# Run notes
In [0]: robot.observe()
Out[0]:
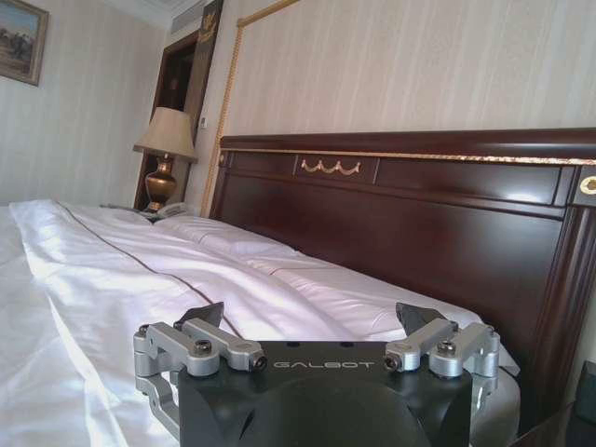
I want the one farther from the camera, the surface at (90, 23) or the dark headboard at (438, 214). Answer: the surface at (90, 23)
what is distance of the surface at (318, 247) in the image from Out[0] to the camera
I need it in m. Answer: 1.56 m
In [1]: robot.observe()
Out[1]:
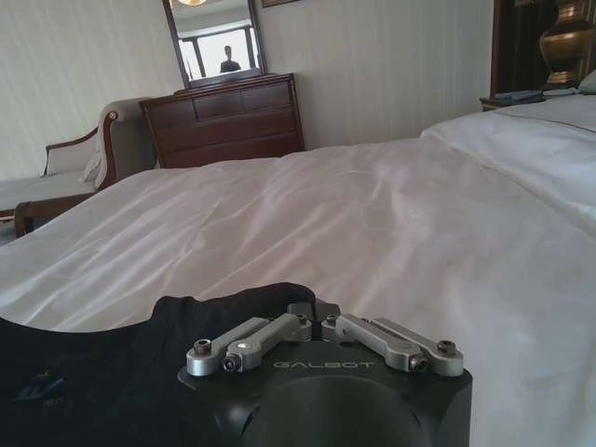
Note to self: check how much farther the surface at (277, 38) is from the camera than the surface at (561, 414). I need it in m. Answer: 2.63 m
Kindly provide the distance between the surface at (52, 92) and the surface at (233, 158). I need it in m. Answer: 1.78 m
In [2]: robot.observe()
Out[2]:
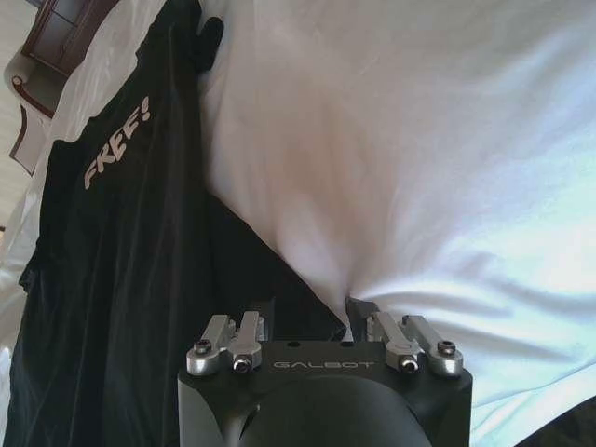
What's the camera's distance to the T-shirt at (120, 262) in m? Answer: 0.39 m
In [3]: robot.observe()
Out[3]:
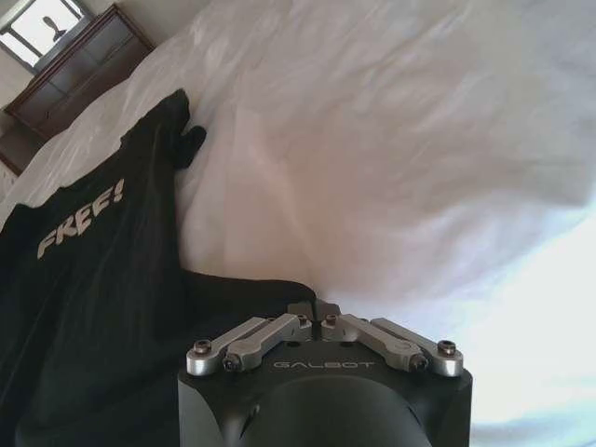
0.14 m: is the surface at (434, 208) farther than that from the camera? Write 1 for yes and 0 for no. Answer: 1
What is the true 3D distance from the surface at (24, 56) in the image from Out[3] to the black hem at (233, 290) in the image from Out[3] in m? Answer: 3.66 m
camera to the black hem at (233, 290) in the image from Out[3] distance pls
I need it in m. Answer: 0.28 m
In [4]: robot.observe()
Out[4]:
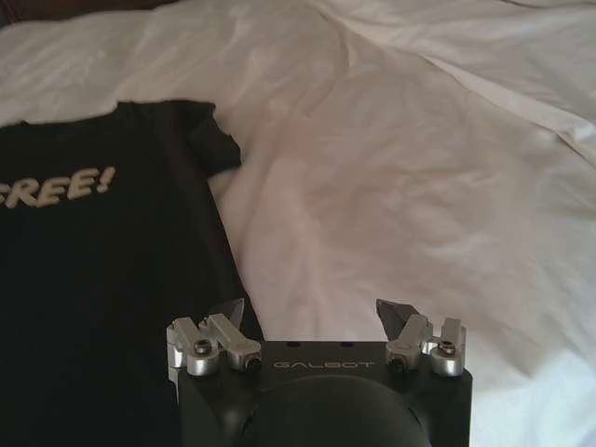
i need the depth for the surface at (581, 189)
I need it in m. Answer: 0.38 m
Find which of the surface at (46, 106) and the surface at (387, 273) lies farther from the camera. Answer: the surface at (46, 106)
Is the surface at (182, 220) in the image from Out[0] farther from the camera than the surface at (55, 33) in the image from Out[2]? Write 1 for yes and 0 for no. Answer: 0
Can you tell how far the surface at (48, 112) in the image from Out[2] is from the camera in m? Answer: 2.70 m
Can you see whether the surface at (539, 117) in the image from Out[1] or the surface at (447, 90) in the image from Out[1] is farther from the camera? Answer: the surface at (447, 90) in the image from Out[1]
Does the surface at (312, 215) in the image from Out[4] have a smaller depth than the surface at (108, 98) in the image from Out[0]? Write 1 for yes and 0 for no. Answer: 1
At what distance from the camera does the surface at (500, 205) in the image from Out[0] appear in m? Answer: 1.02 m
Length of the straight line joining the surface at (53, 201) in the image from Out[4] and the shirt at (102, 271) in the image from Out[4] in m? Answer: 0.16 m
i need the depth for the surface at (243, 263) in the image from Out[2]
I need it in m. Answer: 0.27 m
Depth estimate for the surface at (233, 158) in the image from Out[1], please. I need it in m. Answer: 2.79 m
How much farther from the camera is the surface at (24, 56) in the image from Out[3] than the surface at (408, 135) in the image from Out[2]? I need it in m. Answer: 2.71 m
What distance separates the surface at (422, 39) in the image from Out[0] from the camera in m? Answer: 1.33 m
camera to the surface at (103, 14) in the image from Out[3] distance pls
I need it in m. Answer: 2.60 m
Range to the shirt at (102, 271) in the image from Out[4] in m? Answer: 0.35 m
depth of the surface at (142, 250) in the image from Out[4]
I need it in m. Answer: 0.37 m
